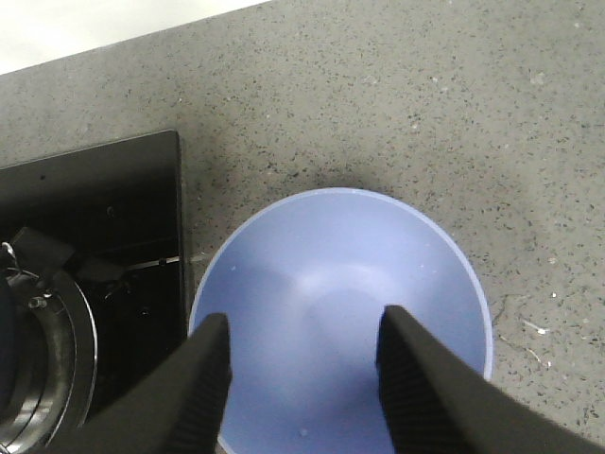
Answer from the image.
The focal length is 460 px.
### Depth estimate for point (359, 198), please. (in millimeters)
251 mm

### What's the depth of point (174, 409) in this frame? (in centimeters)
7.3 cm

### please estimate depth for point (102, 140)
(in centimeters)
38.9 cm

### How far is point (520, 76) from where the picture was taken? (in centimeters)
33.0 cm

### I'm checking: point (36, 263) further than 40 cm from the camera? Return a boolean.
false

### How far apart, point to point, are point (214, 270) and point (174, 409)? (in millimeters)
185 mm

